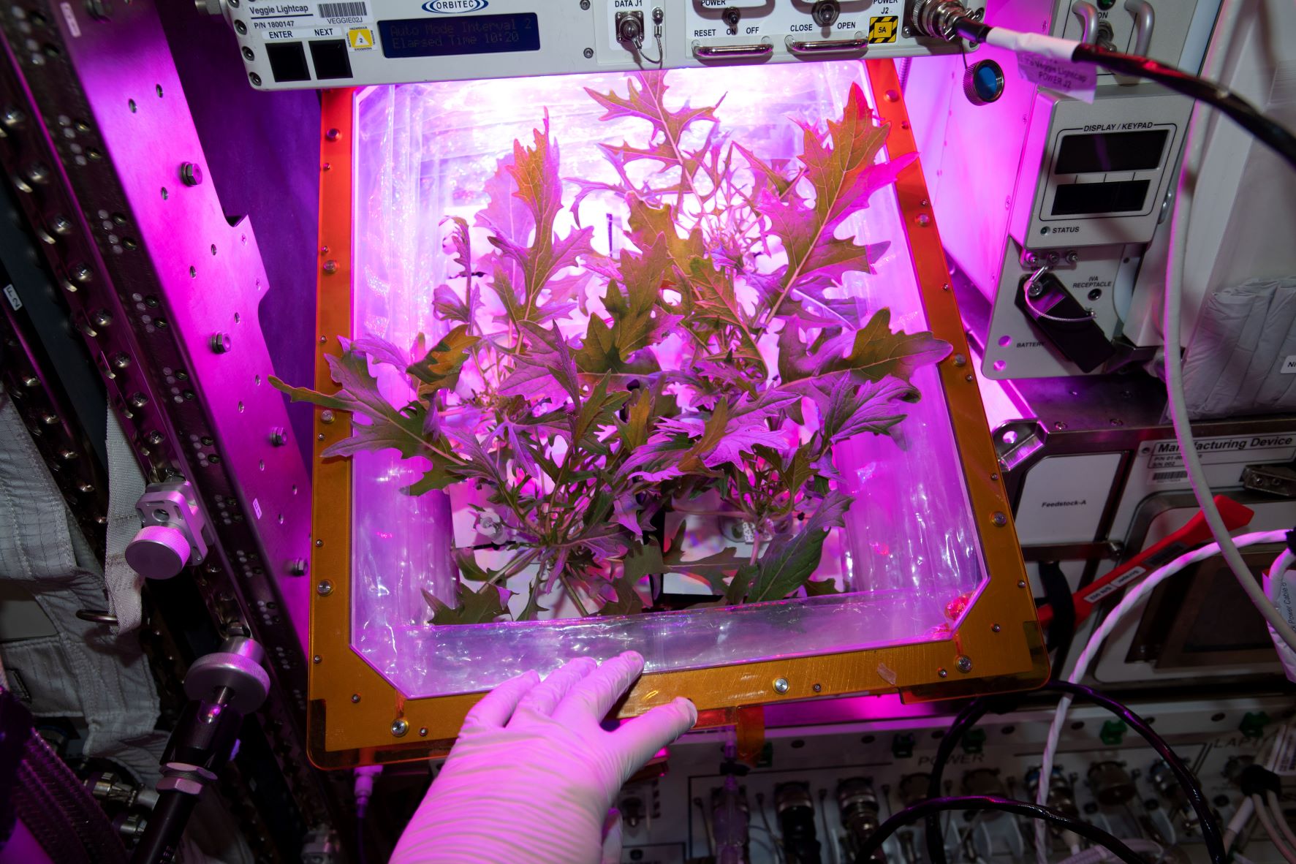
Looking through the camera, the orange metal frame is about 650 mm away.
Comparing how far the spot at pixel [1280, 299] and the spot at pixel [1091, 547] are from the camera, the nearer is the spot at pixel [1280, 299].
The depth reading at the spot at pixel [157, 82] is 623 mm.
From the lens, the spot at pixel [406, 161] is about 787 mm away.
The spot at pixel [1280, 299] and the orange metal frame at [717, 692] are 408 mm apart.
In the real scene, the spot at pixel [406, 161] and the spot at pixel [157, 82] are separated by 192 mm, point to point.
